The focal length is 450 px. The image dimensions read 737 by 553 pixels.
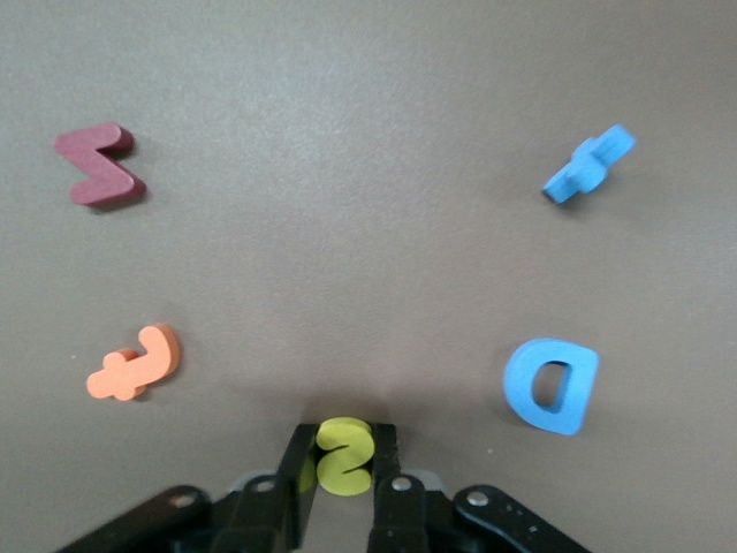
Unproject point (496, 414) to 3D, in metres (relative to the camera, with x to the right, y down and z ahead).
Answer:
(0.045, 0.048, 0.160)

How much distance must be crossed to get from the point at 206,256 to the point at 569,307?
0.427 feet

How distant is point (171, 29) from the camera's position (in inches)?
6.06

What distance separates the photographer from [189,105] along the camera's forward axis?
155mm

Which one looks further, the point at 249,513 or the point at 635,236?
the point at 635,236

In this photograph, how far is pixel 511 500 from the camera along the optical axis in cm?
11.0

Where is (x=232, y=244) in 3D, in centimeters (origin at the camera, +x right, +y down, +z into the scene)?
(-4.9, -1.3, 15.6)

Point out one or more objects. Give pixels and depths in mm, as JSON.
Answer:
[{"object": "small blue foam letter", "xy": [589, 164], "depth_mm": 138}, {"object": "orange curved foam letter", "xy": [136, 362], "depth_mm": 149}, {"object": "dark red foam letter", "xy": [100, 166], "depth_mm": 147}]

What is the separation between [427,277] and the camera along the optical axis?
15.8cm

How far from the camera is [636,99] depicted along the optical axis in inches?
6.24

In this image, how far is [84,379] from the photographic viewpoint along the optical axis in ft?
0.513

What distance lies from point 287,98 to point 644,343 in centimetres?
15.5

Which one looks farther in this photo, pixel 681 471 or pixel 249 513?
pixel 681 471

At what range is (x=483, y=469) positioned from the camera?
0.528 feet

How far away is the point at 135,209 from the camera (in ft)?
0.509

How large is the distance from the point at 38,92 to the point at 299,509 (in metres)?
0.164

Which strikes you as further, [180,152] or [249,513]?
[180,152]

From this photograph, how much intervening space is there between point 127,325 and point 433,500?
11.7 cm
